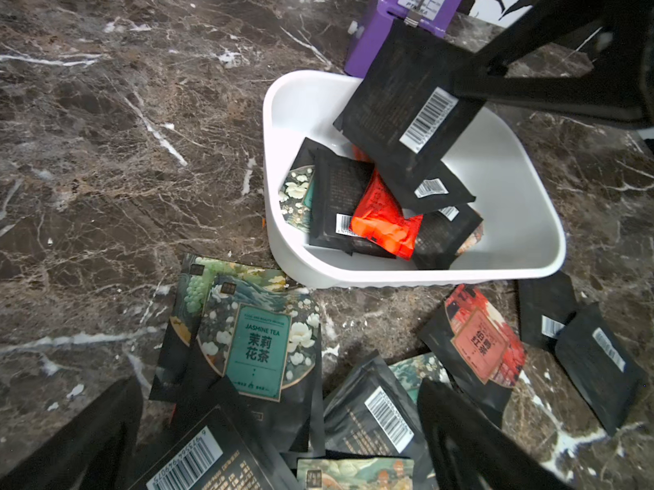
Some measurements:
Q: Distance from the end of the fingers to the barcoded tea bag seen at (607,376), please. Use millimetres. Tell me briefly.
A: About 341 millimeters.
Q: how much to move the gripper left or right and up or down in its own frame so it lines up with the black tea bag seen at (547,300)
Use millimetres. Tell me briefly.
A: You'd move 257 millimeters to the right and 85 millimeters down.
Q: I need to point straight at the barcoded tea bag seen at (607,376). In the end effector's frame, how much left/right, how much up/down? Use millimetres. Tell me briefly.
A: You'd move 295 millimeters to the right and 132 millimeters down.
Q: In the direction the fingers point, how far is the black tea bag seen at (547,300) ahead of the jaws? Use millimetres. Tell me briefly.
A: Roughly 152 millimeters ahead of the tips.
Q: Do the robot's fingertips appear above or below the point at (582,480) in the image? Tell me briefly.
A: The robot's fingertips appear above the point at (582,480) in the image.
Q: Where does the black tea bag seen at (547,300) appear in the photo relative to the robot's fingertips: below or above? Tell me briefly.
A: In the photo, the black tea bag seen at (547,300) is above the robot's fingertips.
